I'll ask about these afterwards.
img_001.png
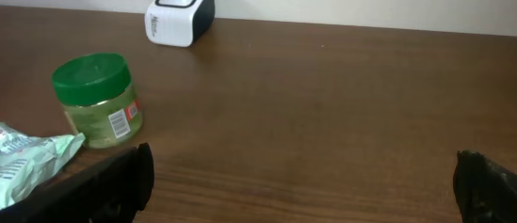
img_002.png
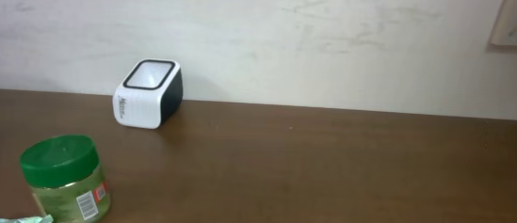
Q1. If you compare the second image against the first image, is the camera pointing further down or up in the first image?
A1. down

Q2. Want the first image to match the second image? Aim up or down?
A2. up

